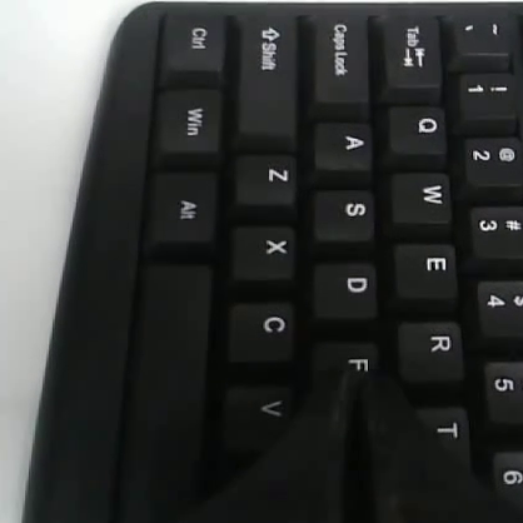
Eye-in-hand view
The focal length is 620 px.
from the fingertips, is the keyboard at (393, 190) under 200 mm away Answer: yes
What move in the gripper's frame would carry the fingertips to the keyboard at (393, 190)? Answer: 10 mm right, 40 mm up, 49 mm forward
